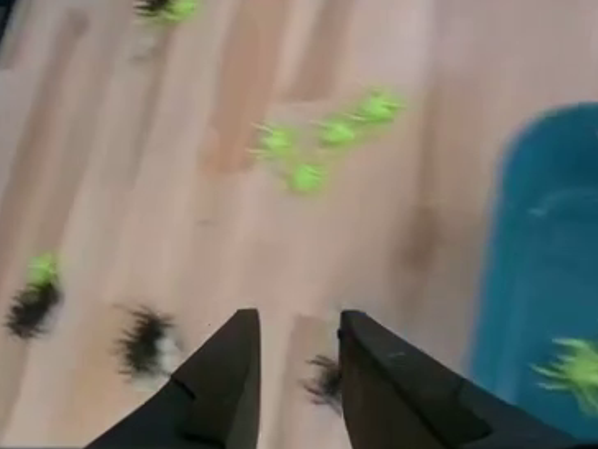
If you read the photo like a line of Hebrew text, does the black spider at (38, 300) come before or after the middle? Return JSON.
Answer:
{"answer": "after"}
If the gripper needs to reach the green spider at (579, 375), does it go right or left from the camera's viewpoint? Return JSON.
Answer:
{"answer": "right"}
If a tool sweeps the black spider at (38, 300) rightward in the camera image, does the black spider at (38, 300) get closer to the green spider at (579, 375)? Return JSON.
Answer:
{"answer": "yes"}
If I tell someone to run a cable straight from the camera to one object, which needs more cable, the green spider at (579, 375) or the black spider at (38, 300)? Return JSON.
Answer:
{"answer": "the black spider"}
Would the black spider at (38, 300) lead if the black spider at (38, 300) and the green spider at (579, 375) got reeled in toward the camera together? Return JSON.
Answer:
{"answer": "no"}
